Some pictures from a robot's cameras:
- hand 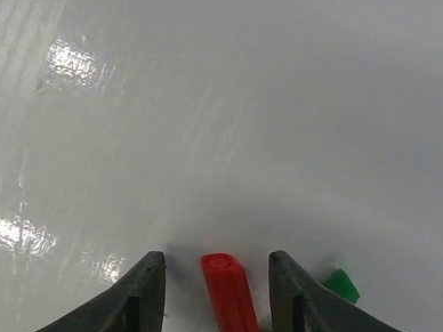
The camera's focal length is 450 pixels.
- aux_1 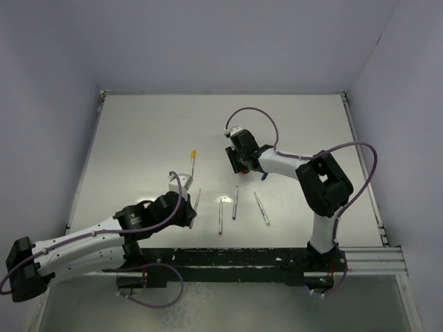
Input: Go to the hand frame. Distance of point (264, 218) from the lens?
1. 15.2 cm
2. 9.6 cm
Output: 1
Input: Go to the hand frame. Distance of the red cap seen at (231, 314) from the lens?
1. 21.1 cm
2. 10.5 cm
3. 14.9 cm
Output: 3
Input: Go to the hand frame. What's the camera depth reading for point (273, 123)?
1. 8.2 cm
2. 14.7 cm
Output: 2
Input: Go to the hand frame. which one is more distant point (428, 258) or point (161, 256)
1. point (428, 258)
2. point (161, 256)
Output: 1
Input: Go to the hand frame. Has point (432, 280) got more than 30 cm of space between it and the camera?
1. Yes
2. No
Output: 2
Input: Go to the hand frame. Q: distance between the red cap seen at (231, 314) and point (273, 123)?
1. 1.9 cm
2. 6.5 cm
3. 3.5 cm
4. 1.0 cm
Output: 2
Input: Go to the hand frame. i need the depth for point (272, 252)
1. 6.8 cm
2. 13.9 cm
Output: 2
